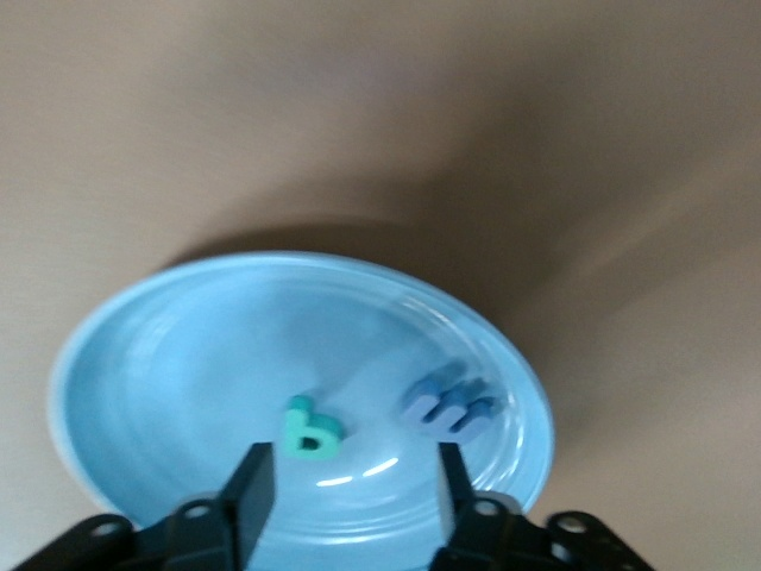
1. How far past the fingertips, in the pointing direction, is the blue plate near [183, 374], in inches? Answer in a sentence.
The forward distance from the fingertips along the gripper's pointing direction to the blue plate near [183, 374] is 1.1 in.
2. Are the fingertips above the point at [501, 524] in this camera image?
Yes.
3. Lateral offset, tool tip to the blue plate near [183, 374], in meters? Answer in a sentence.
The lateral move that lines the hand up with the blue plate near [183, 374] is 0.073 m to the left.
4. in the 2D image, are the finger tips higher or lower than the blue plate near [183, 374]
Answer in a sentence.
In the 2D image, the finger tips appear lower than the blue plate near [183, 374].
